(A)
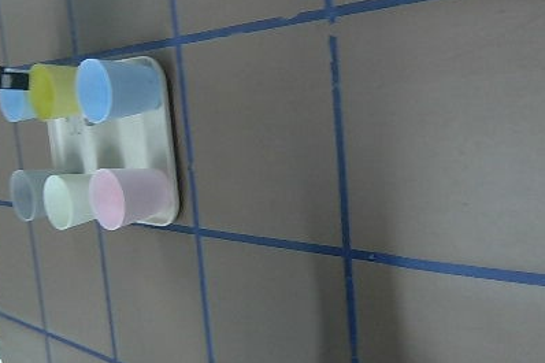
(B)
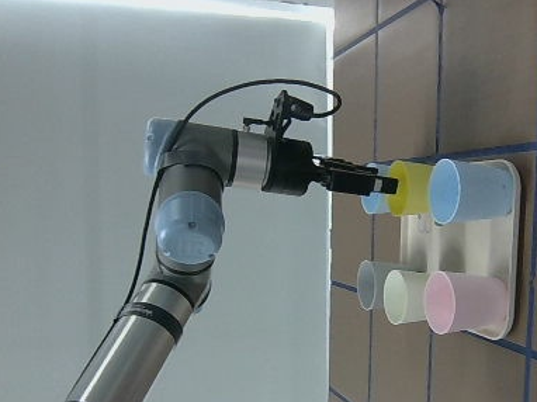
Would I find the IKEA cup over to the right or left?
right
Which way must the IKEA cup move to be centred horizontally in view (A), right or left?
right
